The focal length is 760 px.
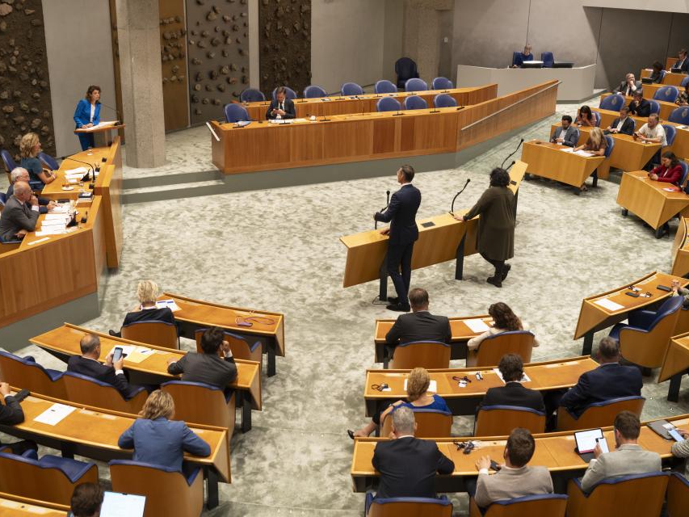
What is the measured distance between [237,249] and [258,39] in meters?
8.37

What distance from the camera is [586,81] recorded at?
59.4ft

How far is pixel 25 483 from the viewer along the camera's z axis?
4.65 metres

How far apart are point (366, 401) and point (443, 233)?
3.60m

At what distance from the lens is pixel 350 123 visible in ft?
41.6

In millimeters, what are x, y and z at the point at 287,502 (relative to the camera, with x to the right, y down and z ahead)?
(-405, 1719, 5357)

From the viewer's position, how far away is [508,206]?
28.7ft

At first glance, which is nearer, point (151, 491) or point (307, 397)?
point (151, 491)

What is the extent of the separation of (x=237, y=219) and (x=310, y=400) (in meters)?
4.76

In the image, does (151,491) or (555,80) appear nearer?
(151,491)

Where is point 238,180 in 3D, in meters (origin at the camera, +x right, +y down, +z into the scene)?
(-1.69, -1.24, 12.08)

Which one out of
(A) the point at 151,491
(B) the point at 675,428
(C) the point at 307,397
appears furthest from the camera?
(C) the point at 307,397

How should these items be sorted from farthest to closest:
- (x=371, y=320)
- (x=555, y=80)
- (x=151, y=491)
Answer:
(x=555, y=80)
(x=371, y=320)
(x=151, y=491)

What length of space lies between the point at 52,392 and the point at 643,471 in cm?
417

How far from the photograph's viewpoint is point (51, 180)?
9495 millimetres

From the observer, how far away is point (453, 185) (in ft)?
41.6

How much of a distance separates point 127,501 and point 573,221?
338 inches

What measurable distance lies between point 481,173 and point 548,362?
7672 mm

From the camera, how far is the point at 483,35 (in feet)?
67.4

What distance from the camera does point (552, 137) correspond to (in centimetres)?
1306

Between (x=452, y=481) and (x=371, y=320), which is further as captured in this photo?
(x=371, y=320)

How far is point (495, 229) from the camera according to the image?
873 centimetres

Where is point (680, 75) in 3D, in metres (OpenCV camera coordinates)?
(7.39, -4.03, 16.84)
